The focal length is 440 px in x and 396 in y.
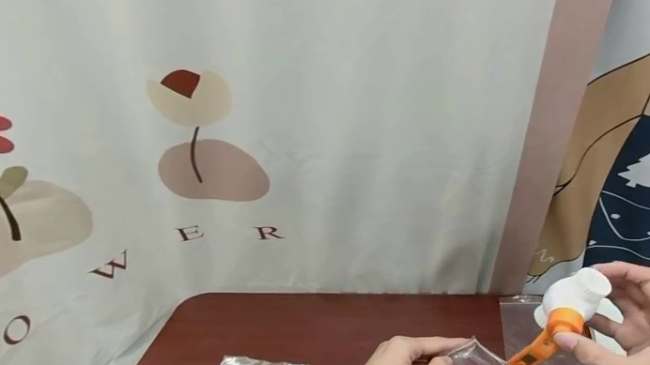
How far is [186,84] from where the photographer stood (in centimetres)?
56.3

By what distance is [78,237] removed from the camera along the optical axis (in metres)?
0.622

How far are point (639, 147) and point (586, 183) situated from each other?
8.2 cm

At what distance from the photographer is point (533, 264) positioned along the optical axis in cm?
61.9

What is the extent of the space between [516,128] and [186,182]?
1.451ft

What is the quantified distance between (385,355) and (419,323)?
0.300 meters

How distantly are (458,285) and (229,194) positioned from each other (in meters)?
0.379

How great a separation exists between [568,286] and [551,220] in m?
0.270

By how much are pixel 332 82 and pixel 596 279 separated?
1.160 ft

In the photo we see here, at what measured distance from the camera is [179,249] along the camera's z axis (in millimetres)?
736

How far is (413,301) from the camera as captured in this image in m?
0.701

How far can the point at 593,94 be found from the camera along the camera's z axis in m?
0.451

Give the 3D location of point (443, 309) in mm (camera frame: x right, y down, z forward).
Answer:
(186, 227, 674)

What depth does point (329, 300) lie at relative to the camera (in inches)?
29.35

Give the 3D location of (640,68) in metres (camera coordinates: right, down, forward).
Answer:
(0.333, -0.138, 0.426)

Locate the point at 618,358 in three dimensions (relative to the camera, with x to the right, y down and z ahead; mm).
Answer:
(208, 140, 270)

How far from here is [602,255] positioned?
23.61 inches

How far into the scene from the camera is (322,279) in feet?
2.411
